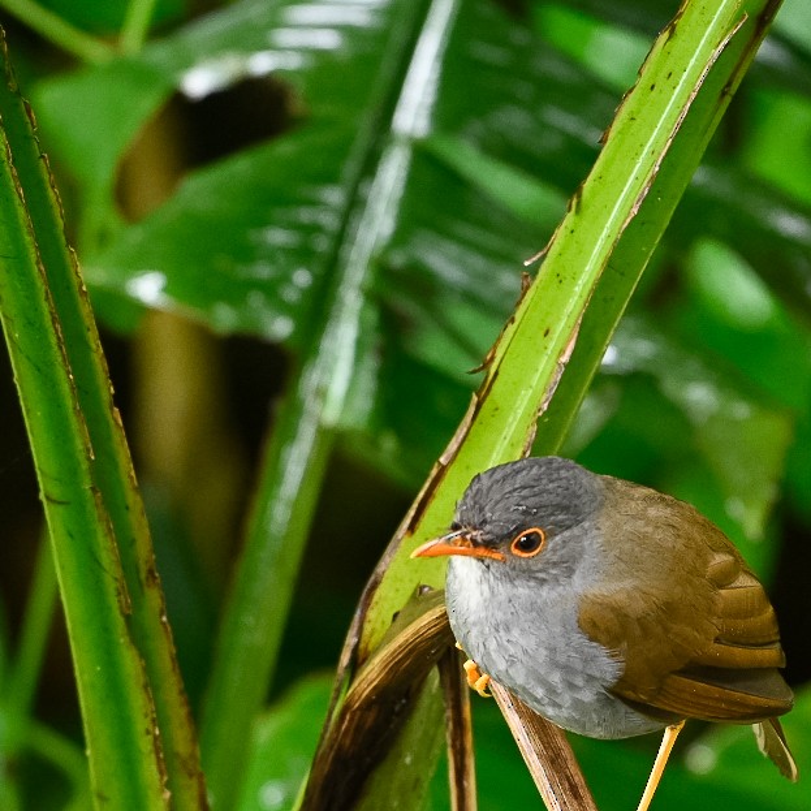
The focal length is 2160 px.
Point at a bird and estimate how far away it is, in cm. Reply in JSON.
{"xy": [609, 616], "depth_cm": 44.4}
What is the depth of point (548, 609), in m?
0.44
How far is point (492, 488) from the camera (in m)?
0.41
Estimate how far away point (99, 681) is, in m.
0.41
